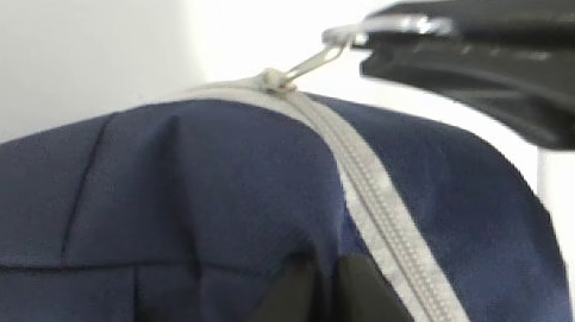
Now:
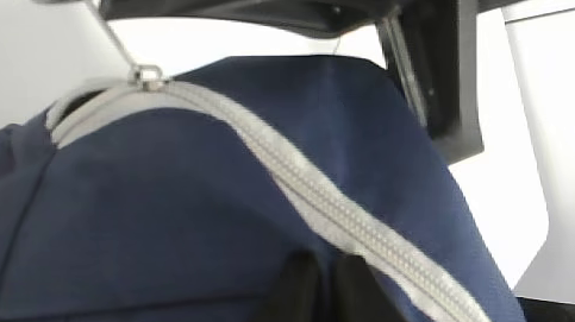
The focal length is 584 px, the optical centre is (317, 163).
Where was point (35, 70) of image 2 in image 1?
[132, 66]
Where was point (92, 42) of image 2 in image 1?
[191, 50]
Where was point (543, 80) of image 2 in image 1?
[566, 184]
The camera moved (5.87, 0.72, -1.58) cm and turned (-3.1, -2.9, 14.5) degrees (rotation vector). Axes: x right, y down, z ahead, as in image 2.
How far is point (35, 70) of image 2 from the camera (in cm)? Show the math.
In image 1: (132, 66)
Lens distortion: small
Without the rotation = (132, 66) rotated by (3.1, 2.9, -14.5) degrees = (140, 81)
Shift in x = 140 − 35 = 105 px
Pixels from centre = 140 − 317 = -177 px
Depth = (focal length × move right − pixels from centre × move ahead) / shift = (584 × 5.87 − (-177) × (-1.58)) / 105 = (3428.08 − 279.66) / 105 = 3148.42 / 105 = 30.0 cm
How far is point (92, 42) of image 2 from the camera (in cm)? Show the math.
In image 1: (191, 50)
Lens distortion: small
Without the rotation = (191, 50) rotated by (3.1, 2.9, -14.5) degrees = (192, 50)
Shift in x = 192 − 92 = 100 px
Pixels from centre = 192 − 317 = -125 px
Depth = (focal length × move right − pixels from centre × move ahead) / shift = (584 × 5.87 − (-125) × (-1.58)) / 100 = (3428.08 − 197.5) / 100 = 3230.58 / 100 = 32.3 cm
